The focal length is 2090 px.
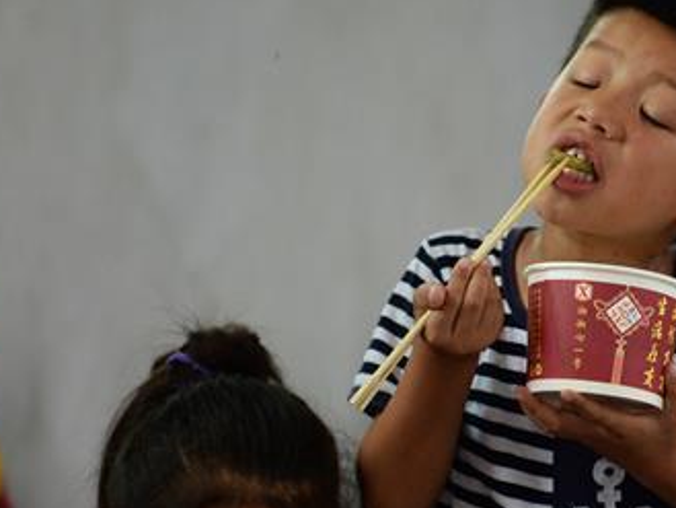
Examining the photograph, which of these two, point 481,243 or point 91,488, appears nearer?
point 481,243

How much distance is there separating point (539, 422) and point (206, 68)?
305 cm

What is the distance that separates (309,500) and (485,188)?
433 cm

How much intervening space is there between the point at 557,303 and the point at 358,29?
3750 millimetres

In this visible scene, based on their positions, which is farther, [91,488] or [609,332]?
[91,488]

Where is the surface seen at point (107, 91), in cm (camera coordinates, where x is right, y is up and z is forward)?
(-48, 34, 443)

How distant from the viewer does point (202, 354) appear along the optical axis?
206 centimetres

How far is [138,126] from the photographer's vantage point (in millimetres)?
4538

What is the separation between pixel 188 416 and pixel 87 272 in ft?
8.29

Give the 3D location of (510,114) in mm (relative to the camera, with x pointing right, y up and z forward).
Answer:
(518, 418, 6298)

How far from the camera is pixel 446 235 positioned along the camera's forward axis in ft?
6.63

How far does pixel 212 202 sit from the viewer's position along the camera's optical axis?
4840 millimetres

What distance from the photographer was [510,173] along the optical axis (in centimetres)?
628

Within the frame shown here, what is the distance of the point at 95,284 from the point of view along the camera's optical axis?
175 inches

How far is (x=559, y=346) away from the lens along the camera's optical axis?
173cm

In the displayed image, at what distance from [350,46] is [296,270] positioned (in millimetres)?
602

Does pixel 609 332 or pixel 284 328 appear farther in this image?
pixel 284 328

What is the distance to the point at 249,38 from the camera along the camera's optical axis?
4928 millimetres

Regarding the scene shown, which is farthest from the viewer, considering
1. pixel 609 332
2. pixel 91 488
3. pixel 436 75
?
pixel 436 75

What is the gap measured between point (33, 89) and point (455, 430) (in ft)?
8.16

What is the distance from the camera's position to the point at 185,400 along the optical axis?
195 centimetres

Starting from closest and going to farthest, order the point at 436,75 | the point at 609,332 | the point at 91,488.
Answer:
1. the point at 609,332
2. the point at 91,488
3. the point at 436,75

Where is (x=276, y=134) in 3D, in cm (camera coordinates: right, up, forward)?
(-15, 29, 509)
